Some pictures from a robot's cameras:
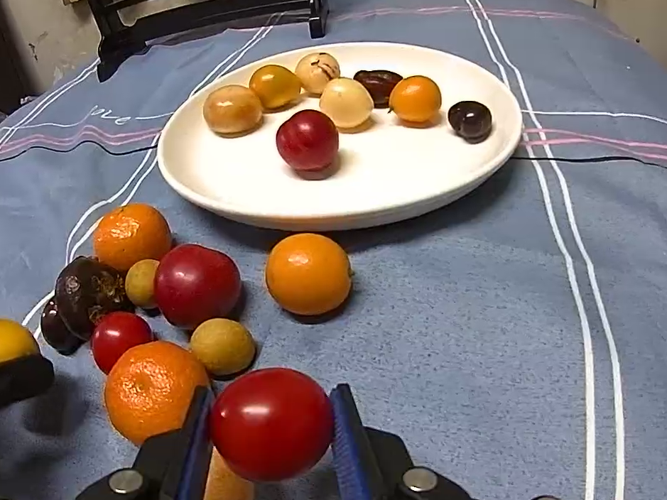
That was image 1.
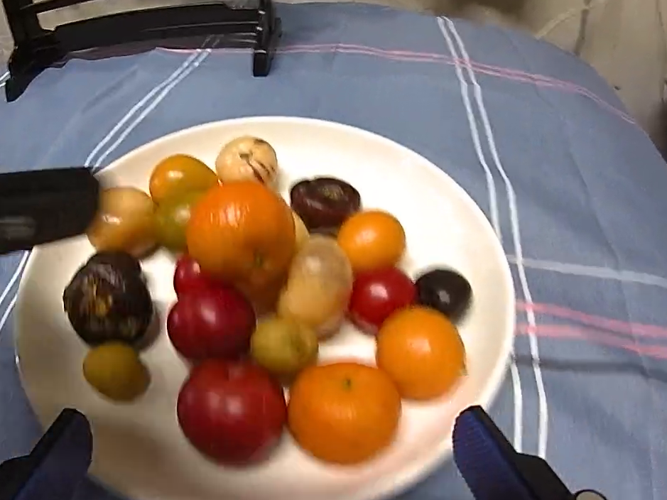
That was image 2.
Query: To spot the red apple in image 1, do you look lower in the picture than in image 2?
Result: no
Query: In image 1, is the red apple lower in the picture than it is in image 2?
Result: no
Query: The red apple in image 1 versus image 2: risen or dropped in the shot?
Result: risen
